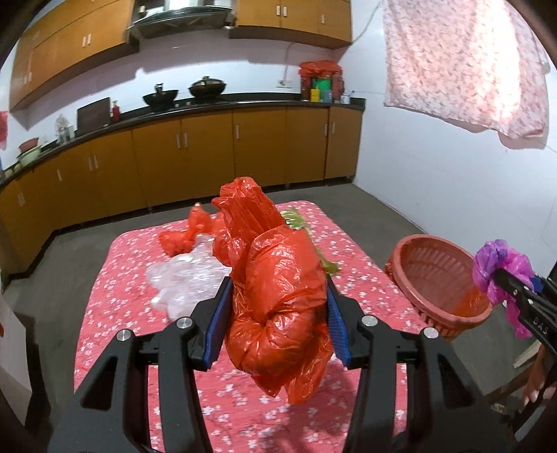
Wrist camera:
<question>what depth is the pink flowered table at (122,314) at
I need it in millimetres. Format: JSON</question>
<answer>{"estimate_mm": 258}</answer>
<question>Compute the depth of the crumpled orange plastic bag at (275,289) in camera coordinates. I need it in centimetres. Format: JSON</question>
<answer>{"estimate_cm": 8.9}</answer>
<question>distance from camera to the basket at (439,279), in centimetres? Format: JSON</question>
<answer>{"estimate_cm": 45.6}</answer>
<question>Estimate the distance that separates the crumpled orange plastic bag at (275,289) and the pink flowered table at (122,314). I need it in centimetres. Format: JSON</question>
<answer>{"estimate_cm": 32.3}</answer>
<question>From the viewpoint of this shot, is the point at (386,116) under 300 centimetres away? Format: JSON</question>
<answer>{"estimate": true}</answer>
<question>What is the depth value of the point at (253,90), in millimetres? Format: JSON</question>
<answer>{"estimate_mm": 1777}</answer>
